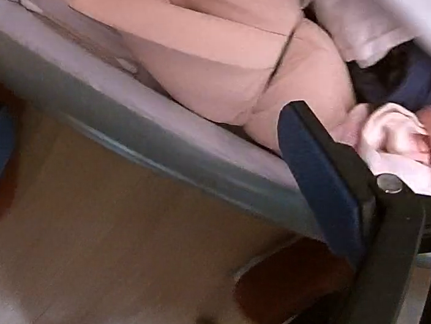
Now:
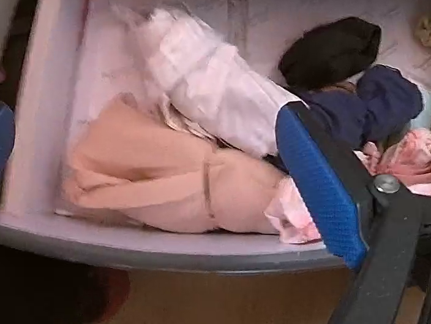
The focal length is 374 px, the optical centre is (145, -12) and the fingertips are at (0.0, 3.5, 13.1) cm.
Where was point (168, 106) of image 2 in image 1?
out of view
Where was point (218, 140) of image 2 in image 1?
[310, 9]
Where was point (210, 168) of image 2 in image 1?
[293, 39]
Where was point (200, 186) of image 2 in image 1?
[271, 57]
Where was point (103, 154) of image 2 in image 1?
out of view
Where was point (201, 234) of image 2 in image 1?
[216, 124]
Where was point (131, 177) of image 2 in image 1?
out of view
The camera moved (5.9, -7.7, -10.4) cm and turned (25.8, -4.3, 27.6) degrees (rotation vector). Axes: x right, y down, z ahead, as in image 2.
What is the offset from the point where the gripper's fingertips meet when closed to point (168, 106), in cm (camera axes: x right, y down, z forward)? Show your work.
Match in image 1: out of view, so can't triangulate
Depth by eye ≈ 28.3 cm
Right of the camera ≈ 1.8 cm
Down from the camera ≈ 9.3 cm
From the fingertips = (right, down, depth) - fingertips = (1.8, 9.3, 28.3) - (0.0, 3.5, 13.1) = (1.8, 5.8, 15.2) cm
Is that point where the fingertips would close? no
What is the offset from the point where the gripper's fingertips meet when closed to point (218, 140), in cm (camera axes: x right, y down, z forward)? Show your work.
Match in image 1: (310, 9)
Lens distortion: noticeable, but triangulation still works here
With the camera's turn undone = (310, 9) rotated by (-25.8, 4.3, -27.6) degrees = (392, 89)
Parallax in x = 392 - 218 = 174 px
Pixels from centre = 392 - 145 = 247 px
Depth = (focal length * move right - pixels from centre * move ahead) / parallax = (374 * 5.9 - 247 * (-10.4)) / 174 = (2206.6 - (-2568.8)) / 174 = 4775.4 / 174 = 27.4 cm
Right of the camera ≈ 5.8 cm
Down from the camera ≈ 12.1 cm
From the fingertips = (right, down, depth) - fingertips = (5.8, 12.1, 27.4) - (0.0, 3.5, 13.1) = (5.8, 8.6, 14.3) cm
Is that point where the fingertips would close? no
